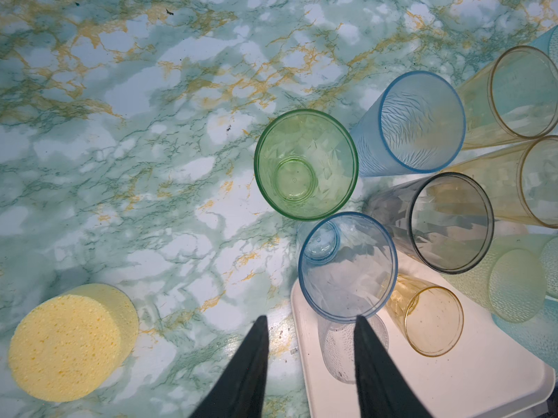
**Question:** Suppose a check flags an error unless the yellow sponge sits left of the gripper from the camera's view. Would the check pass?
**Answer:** yes

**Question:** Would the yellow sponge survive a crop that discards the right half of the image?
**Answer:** yes

